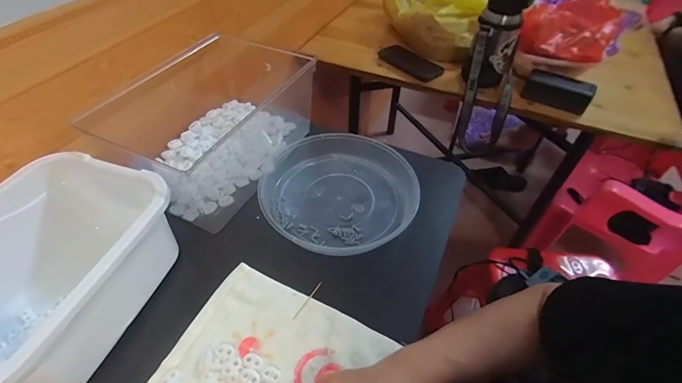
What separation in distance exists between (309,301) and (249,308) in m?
0.07

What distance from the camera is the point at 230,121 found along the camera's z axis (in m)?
0.64

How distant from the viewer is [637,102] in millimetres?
825

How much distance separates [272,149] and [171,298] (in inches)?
11.00

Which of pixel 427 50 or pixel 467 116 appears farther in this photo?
pixel 427 50

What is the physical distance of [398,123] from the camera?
1.87 meters

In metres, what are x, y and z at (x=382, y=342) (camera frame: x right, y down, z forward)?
(0.048, 0.173, 0.398)

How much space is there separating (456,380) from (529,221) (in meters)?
1.12

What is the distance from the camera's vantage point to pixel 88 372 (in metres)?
0.37

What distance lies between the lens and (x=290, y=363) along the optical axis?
38.3 centimetres

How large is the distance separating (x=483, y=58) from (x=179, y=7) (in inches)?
24.00

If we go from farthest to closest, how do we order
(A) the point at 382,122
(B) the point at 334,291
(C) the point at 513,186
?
(A) the point at 382,122 > (C) the point at 513,186 > (B) the point at 334,291

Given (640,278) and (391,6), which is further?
(640,278)

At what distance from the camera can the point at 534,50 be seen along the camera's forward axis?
30.93 inches

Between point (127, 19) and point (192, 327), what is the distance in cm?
43.4

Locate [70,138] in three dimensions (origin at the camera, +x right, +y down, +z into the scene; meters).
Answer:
(-0.364, -0.071, 0.466)

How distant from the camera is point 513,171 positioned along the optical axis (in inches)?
71.48

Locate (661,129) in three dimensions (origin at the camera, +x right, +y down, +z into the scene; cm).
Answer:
(64.8, -12.6, 70.1)

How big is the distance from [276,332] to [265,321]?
1.9cm

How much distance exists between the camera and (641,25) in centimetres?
111.3

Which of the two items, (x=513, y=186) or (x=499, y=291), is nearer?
(x=499, y=291)

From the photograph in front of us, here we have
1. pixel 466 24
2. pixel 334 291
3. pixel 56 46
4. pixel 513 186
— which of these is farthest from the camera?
pixel 513 186

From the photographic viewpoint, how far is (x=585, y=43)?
28.69 inches
